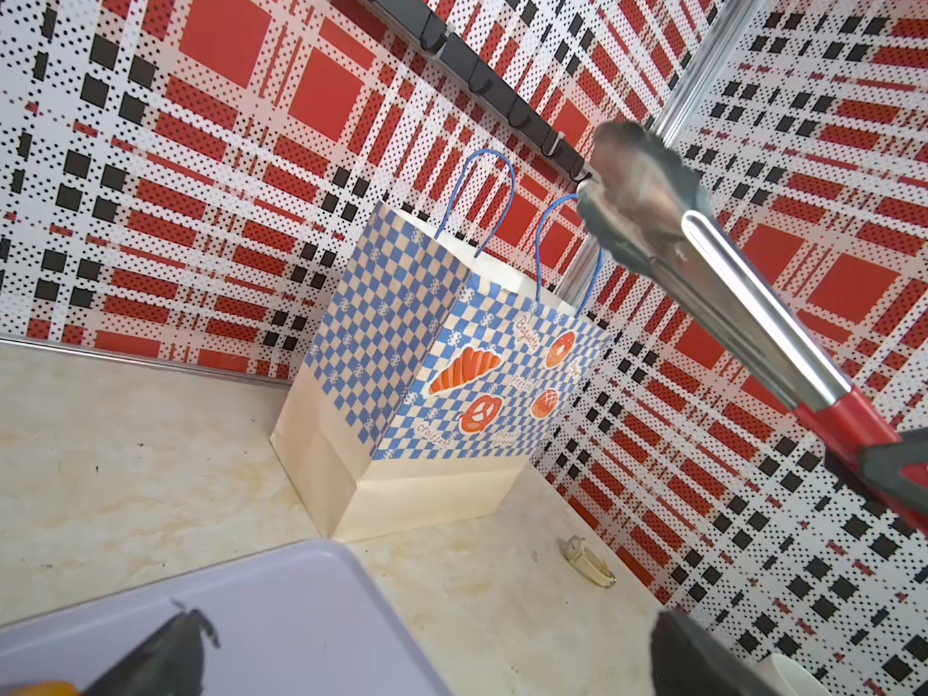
**Question:** Check the distance from my fingertips to the checkered paper bag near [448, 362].
**Answer:** approximately 0.306m

**Question:** Is the lilac tray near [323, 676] less than 0.6m from where the fingers end?
**Answer:** yes

